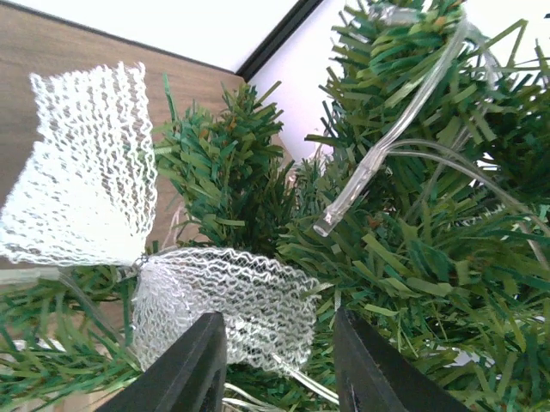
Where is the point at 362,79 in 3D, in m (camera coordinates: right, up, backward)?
(0.024, 0.037, -0.096)

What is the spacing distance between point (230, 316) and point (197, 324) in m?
0.028

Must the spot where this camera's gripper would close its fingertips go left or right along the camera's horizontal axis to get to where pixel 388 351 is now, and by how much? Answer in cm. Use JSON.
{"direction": "right", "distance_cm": 2.2}

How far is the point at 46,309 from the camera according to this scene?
4.16 inches

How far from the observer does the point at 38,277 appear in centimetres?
10.1

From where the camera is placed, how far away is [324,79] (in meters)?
0.766

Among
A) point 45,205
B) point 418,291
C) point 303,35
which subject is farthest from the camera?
point 303,35

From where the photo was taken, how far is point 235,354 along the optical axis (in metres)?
0.111

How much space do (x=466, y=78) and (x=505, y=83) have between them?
1.3 centimetres

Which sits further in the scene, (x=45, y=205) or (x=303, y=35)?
(x=303, y=35)

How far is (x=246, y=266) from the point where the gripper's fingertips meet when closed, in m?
0.026

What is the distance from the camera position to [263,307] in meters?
0.112

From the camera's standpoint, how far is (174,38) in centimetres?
65.5

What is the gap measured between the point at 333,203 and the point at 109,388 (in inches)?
5.00

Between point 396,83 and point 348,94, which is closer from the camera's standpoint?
point 396,83

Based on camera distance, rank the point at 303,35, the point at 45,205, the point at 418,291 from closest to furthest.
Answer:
the point at 418,291 < the point at 45,205 < the point at 303,35

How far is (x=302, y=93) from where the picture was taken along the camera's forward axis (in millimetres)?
798

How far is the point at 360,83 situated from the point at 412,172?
0.128 ft

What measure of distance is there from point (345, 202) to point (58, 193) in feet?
0.271

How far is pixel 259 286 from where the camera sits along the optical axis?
112 millimetres

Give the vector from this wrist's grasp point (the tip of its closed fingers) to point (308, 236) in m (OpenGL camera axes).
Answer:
(0.008, 0.026, -0.007)

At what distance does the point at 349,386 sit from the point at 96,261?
0.268ft

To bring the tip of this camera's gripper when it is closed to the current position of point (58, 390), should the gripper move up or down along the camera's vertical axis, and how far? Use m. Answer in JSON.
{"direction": "down", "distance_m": 0.035}

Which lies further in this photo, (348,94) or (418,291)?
(348,94)

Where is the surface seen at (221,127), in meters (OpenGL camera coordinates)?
(-0.022, 0.031, -0.127)

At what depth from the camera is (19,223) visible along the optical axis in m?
0.094

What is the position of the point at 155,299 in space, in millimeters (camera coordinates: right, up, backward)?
(-41, -30, -111)
